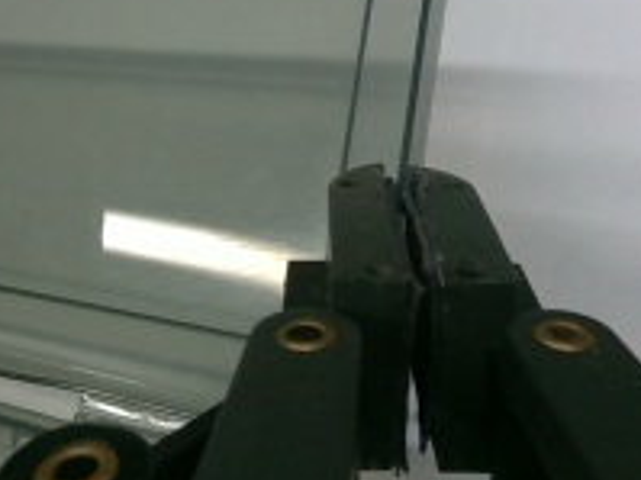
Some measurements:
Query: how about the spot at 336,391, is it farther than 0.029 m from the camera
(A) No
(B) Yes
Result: (B) Yes
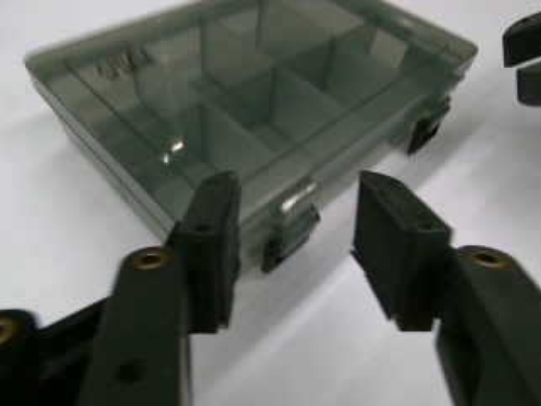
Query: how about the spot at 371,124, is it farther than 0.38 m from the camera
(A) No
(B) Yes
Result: (A) No
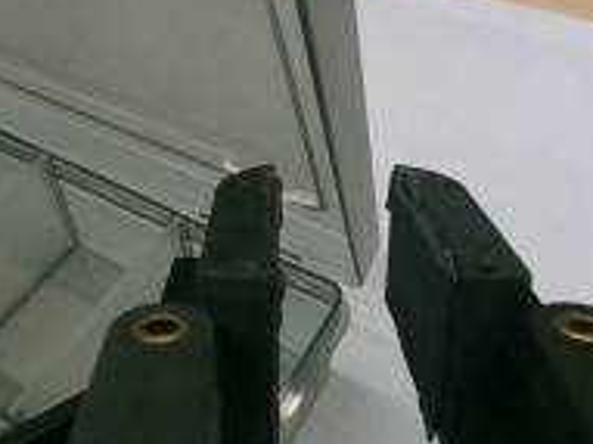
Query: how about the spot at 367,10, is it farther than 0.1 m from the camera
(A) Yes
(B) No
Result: (A) Yes
